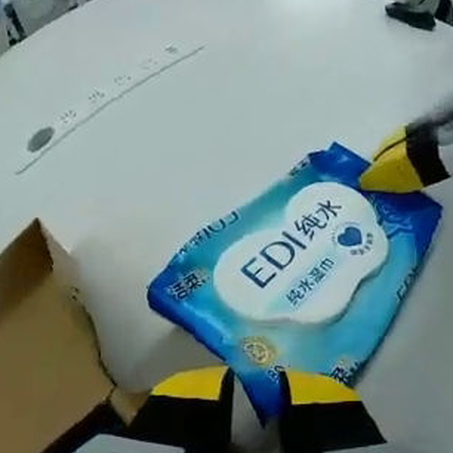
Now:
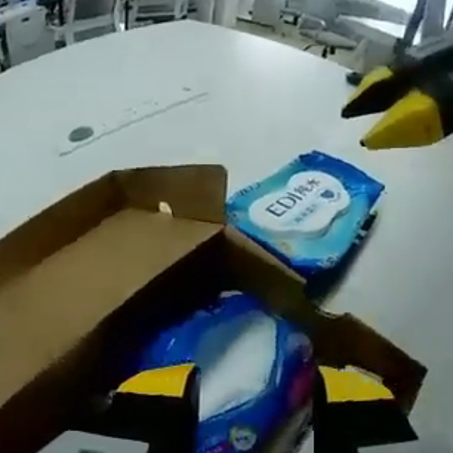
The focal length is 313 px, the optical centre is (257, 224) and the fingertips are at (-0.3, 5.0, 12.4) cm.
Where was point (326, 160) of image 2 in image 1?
[352, 162]
